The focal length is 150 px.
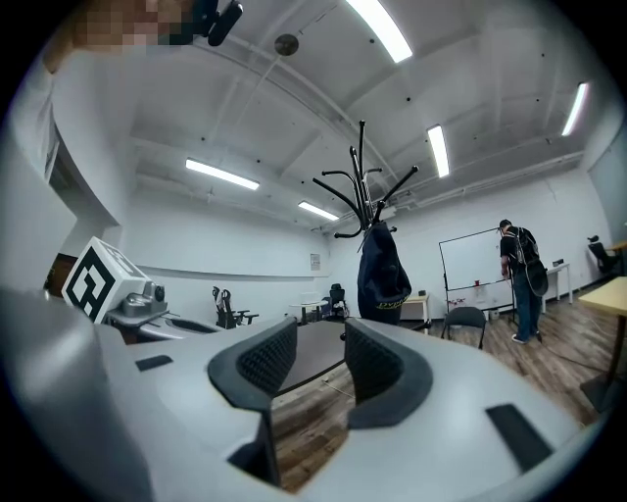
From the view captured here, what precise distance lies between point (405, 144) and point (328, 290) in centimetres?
453.6

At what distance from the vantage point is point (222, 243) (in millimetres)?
3027

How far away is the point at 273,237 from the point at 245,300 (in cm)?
175.6

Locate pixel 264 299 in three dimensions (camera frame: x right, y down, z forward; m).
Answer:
(-1.310, 1.262, 3.451)

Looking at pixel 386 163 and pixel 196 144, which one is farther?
pixel 386 163

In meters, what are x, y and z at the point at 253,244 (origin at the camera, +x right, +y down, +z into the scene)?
(-1.580, -0.101, 3.506)

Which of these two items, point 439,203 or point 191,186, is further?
point 439,203

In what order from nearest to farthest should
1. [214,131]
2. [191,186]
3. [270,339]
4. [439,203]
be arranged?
[270,339], [214,131], [191,186], [439,203]

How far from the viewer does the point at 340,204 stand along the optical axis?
160.71 inches

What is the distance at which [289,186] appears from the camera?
322.4 centimetres

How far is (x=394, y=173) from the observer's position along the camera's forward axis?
295.4 cm

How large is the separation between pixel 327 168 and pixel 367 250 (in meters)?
2.991

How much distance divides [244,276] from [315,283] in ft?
7.306

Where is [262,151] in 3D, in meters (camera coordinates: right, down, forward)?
(-0.976, -1.733, 2.274)

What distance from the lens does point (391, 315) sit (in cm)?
32.8

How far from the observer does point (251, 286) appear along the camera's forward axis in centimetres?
331.6

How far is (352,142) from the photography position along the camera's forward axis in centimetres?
219.4

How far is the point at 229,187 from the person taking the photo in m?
2.783

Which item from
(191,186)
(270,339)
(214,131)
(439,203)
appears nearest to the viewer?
(270,339)

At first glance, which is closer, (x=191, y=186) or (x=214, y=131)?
(x=214, y=131)

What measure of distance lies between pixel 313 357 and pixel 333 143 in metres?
2.958

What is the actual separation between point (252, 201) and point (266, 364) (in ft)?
12.418

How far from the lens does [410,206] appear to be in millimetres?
3146
